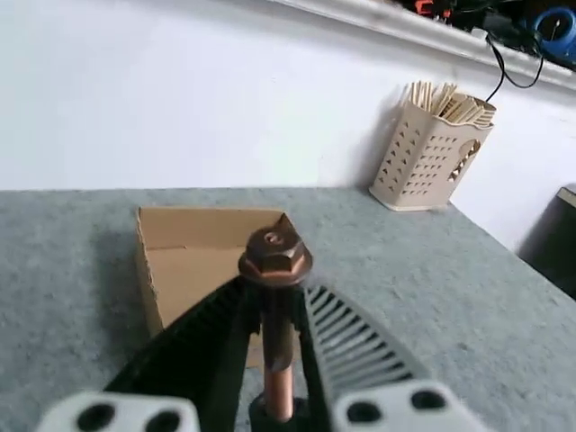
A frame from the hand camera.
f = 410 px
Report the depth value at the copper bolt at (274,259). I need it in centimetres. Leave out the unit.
11.4

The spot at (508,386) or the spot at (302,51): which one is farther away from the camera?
spot at (302,51)

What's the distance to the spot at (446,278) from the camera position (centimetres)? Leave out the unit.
53.3

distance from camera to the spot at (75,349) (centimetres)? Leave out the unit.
29.9

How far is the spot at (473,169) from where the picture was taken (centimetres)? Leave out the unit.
82.9

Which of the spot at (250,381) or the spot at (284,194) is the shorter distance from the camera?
spot at (250,381)

